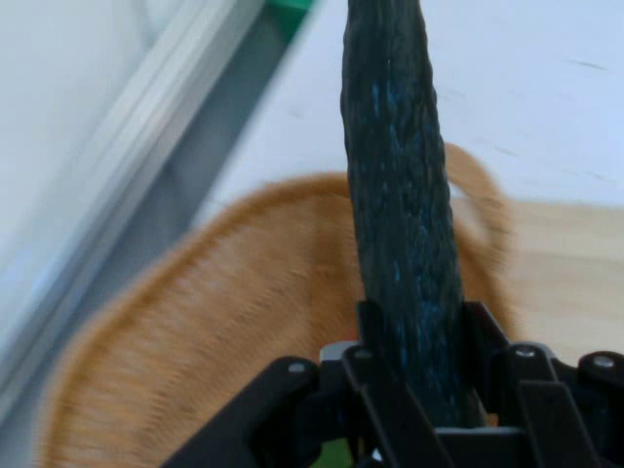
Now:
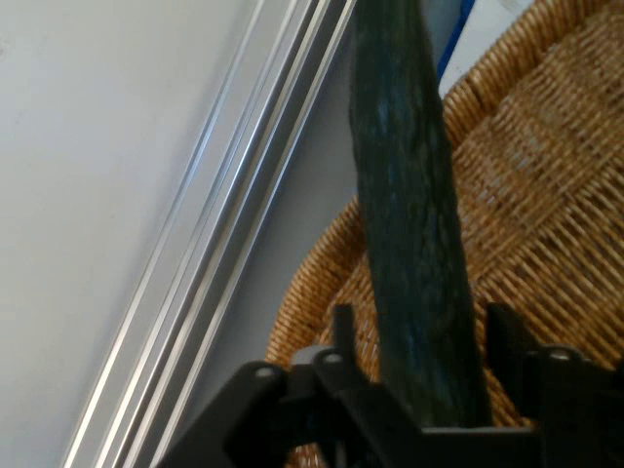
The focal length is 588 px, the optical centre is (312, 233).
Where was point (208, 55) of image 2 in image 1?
[33, 204]
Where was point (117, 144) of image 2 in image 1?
out of view
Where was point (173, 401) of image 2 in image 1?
out of view
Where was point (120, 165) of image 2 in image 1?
out of view
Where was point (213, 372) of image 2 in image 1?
out of view
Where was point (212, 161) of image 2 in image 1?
[21, 277]
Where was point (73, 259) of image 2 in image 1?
out of view
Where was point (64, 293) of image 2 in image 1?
out of view
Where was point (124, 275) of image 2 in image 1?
out of view
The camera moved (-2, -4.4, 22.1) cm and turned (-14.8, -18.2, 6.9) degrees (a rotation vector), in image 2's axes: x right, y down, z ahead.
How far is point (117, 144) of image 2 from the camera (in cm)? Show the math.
In image 1: out of view, so can't triangulate
Estimated depth: about 41.6 cm
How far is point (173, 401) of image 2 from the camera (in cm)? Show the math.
In image 1: out of view, so can't triangulate
Estimated depth: about 43.1 cm
